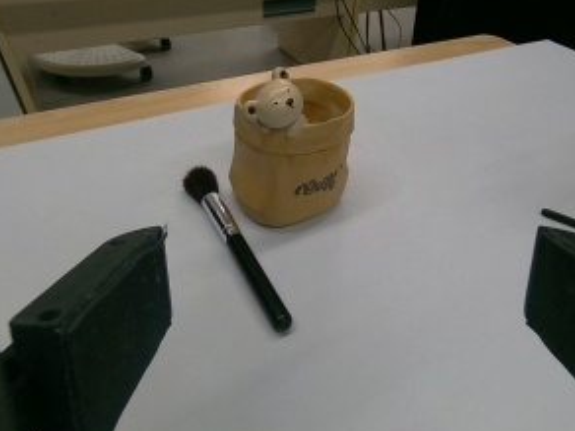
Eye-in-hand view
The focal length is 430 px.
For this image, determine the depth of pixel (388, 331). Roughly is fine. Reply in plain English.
Around 237 mm.
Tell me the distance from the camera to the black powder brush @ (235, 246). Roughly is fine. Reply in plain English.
It's roughly 269 mm from the lens.
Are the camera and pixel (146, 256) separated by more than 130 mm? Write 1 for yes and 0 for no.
0
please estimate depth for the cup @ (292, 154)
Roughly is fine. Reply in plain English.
Close to 259 mm.
